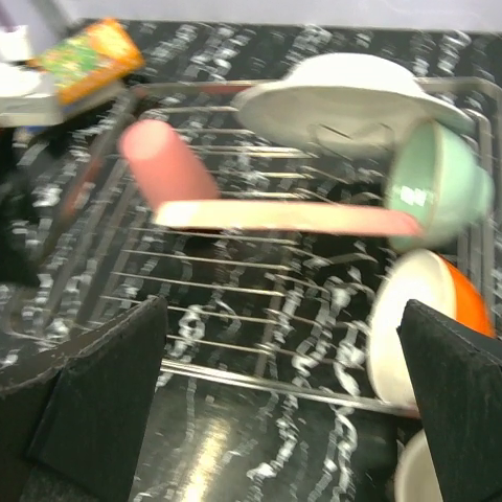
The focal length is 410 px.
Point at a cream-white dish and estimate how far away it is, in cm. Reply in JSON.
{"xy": [348, 105], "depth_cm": 38.5}
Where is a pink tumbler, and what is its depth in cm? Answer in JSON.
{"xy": [167, 169], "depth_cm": 41.6}
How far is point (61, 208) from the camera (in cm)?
56.3
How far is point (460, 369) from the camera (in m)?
0.097
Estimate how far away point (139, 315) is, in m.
0.125
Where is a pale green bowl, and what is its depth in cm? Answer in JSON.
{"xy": [439, 185], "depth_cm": 31.8}
